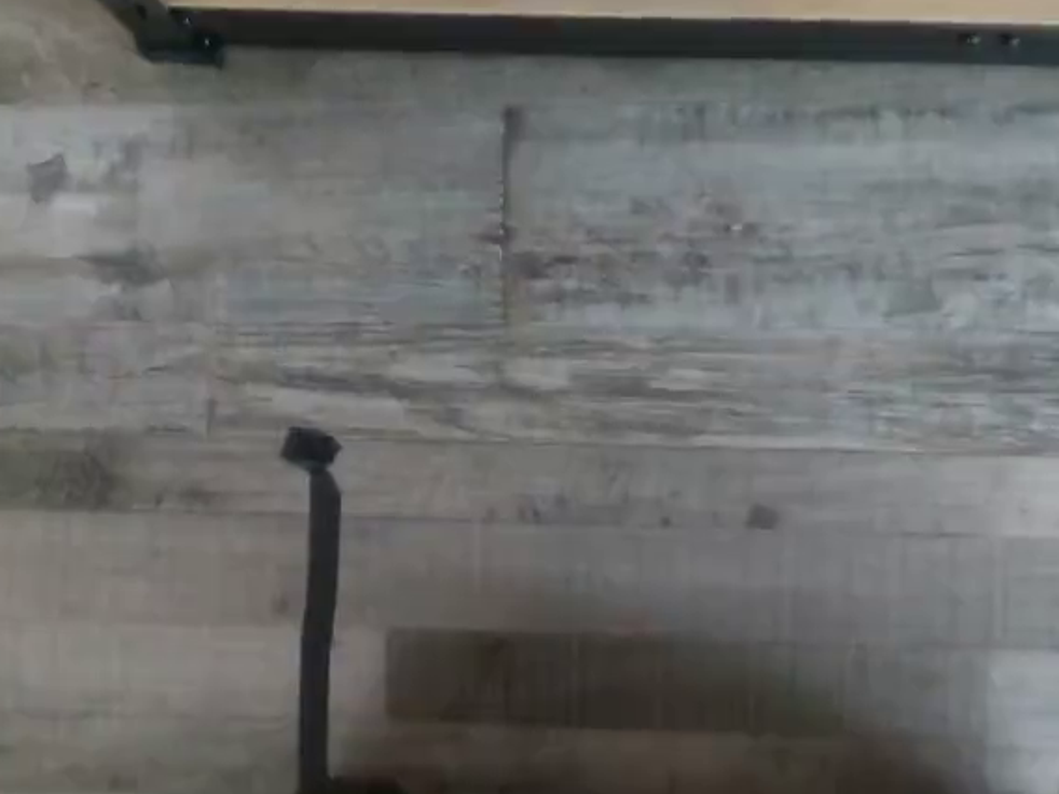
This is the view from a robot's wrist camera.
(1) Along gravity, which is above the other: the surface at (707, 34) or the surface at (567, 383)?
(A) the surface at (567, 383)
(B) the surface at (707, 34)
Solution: B
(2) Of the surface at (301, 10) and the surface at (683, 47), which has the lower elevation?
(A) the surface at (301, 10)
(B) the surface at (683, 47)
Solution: B
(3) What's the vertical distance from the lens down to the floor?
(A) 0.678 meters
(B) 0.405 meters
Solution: A
